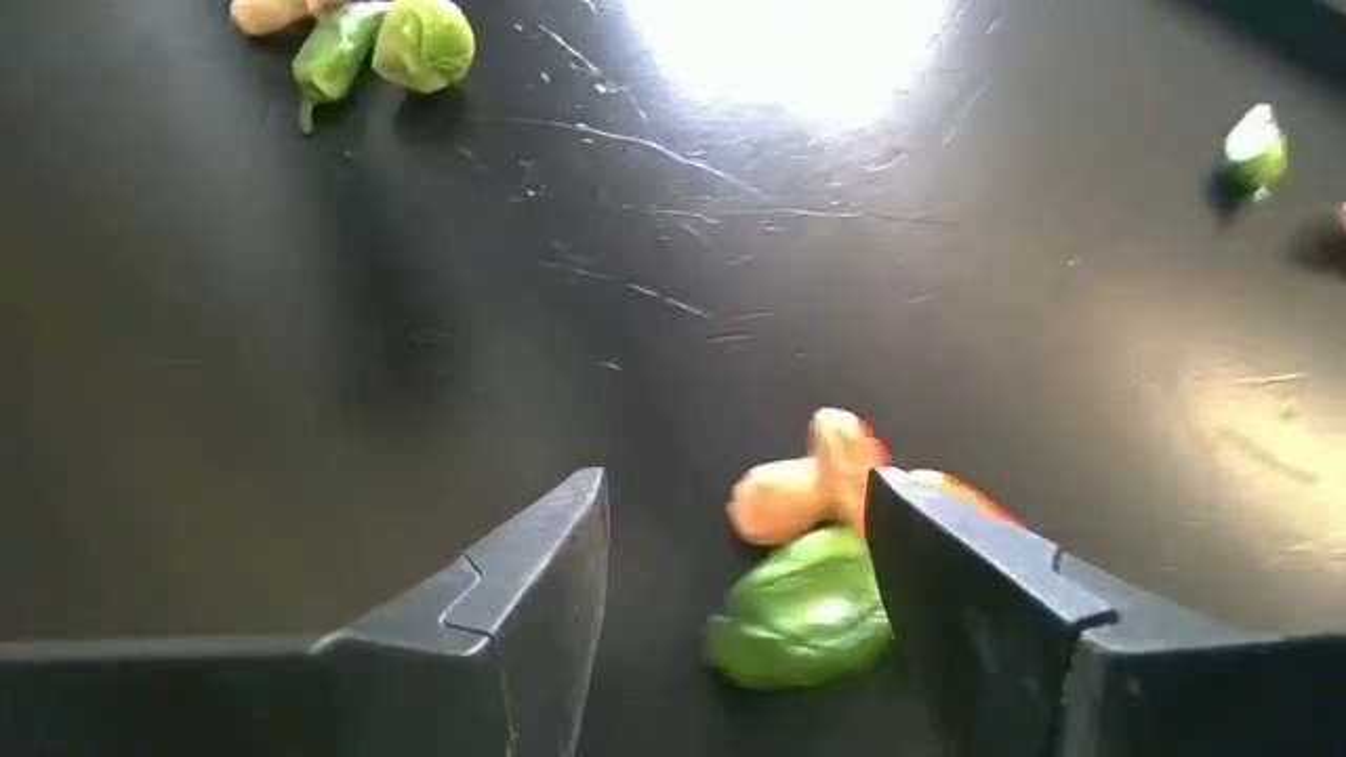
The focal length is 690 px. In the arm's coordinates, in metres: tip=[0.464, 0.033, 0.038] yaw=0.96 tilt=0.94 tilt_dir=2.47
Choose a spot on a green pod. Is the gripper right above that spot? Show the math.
Green pod: at (796, 631)
Where the gripper would land: (716, 580)
Offset right in the image ≈ 0.012 m
Offset up in the image ≈ -0.015 m
Image right, in the arm's axes = (cos(yaw), sin(yaw)) = (cos(0.96), sin(0.96)) = (0.574, 0.819)
Image up, in the arm's axes = (-sin(yaw), cos(yaw)) = (-0.819, 0.574)
Move = offset right × image right + offset up × image up = 0.012 × (0.574, 0.819) + (-0.015) × (-0.819, 0.574) = (0.019, 0.001) m
New position = tip + move = (0.464, 0.033) + (0.019, 0.001) = (0.483, 0.034) m
Length of the move = √(0.019² + 0.001²) = 0.019 m
Lined up (within 0.02 m)? 0.019 < 0.02, so yes
